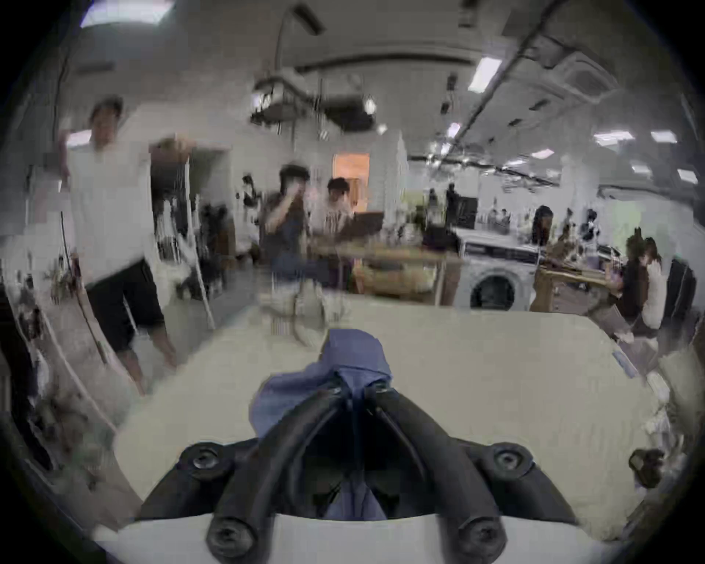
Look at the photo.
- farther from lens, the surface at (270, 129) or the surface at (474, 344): surface at (270, 129)
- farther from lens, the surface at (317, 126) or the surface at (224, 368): surface at (317, 126)
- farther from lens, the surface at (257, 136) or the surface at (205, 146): surface at (257, 136)
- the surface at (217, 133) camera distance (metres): 3.02
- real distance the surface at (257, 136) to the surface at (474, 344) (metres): 5.91
